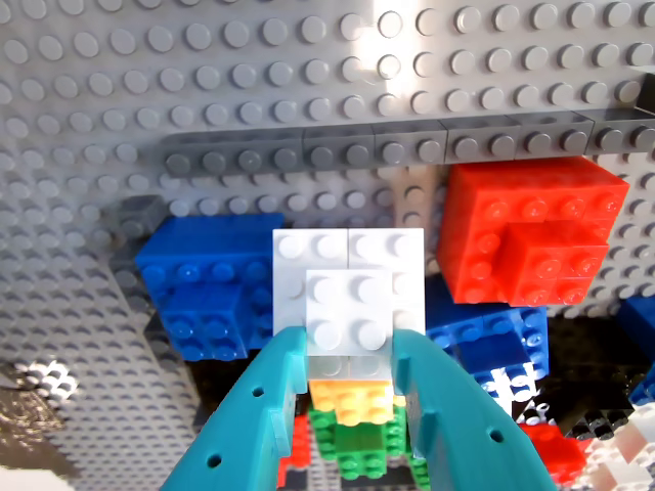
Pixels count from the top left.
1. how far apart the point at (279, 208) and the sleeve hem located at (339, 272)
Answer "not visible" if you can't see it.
not visible
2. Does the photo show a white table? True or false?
False
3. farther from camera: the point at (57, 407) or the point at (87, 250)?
The point at (57, 407)
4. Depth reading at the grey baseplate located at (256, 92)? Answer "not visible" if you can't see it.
Around 3.3 inches
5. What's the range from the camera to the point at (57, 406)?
Around 6.2 inches
